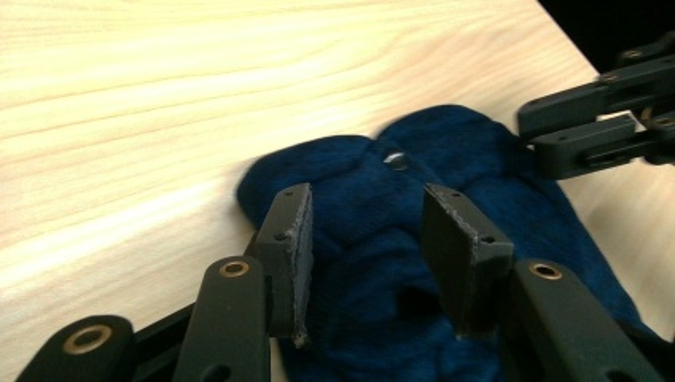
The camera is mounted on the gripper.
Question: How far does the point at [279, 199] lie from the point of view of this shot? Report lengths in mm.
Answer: 92

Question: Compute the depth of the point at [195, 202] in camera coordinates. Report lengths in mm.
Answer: 142

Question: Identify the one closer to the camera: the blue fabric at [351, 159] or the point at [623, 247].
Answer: blue fabric at [351, 159]

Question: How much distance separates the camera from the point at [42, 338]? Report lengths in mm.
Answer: 107

